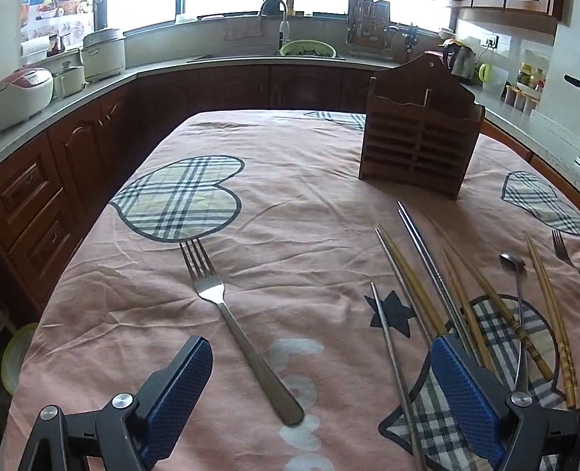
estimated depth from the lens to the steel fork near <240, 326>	21.7cm
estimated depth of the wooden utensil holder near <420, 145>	35.1cm
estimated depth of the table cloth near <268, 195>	35.8cm
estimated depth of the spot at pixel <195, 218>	31.8cm
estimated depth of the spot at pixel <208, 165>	42.7cm
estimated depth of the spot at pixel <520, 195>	40.3cm
